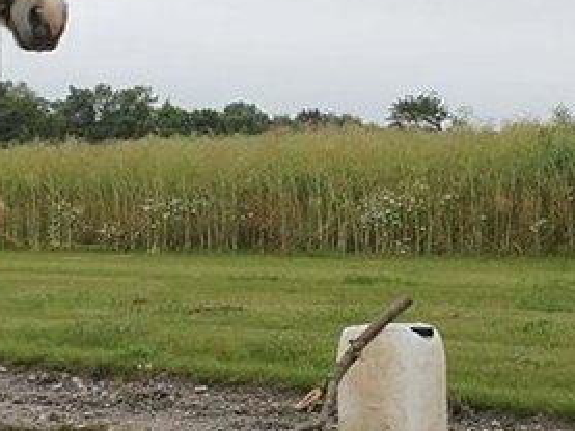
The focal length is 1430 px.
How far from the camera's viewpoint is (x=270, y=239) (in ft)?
76.9

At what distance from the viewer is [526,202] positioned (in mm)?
21317

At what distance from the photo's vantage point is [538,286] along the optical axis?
1471 cm

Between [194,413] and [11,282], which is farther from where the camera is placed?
[11,282]

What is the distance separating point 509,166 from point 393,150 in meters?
1.97

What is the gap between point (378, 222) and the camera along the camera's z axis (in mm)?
22086

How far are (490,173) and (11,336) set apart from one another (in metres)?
11.7

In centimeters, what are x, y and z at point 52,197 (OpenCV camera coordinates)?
(-414, -31, 2510)

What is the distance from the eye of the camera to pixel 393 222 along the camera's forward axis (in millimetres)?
21950

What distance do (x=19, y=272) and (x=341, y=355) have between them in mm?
11963

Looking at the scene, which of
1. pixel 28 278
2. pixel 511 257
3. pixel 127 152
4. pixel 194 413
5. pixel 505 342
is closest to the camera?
pixel 194 413

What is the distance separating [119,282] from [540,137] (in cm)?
845

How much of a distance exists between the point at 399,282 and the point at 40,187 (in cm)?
1134

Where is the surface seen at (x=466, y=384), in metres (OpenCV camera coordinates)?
(1.06, 1.02, 8.81)

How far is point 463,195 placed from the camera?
855 inches

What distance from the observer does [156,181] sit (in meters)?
24.1

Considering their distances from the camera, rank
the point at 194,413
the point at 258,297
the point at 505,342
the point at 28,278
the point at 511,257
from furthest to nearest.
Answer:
the point at 511,257, the point at 28,278, the point at 258,297, the point at 505,342, the point at 194,413

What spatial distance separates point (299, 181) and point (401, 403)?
16760mm

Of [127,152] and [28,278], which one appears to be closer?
[28,278]

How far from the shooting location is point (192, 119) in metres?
50.7

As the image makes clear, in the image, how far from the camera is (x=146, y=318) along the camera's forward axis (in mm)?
12292

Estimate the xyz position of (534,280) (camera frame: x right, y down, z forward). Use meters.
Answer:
(2.63, 0.70, 15.76)

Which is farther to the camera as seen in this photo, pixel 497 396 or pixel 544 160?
pixel 544 160
